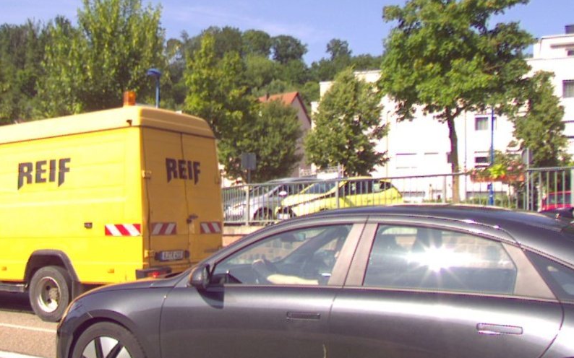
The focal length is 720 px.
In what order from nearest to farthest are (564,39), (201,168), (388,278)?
(388,278), (201,168), (564,39)

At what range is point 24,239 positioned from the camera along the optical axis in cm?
942

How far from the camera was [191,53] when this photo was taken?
26475 mm

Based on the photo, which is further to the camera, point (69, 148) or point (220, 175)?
point (220, 175)

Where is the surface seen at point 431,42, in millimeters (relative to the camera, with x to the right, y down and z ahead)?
(3048, -2934, 17160)

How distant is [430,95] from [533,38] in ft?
10.4

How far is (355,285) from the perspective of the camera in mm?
4163

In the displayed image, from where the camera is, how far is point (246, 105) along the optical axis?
1092 inches

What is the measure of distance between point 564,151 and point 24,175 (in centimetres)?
4295

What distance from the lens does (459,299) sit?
3.82 metres

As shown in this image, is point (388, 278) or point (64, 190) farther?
point (64, 190)

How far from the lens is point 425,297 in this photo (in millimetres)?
3937

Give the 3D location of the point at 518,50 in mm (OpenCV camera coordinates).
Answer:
(5345, -2973, 19035)

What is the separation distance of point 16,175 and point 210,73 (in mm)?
17251

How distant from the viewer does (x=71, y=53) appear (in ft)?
72.5

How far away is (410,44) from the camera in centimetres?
1713

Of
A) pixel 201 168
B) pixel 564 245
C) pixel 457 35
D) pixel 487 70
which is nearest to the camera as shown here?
pixel 564 245

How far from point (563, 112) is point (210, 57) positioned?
2981cm

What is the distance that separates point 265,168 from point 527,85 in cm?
3572

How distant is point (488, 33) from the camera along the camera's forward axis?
60.1 ft

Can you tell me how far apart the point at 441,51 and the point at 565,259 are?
1394cm

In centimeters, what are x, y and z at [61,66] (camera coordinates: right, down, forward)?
(-671, -331, 2088)

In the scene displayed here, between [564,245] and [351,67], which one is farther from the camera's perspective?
[351,67]
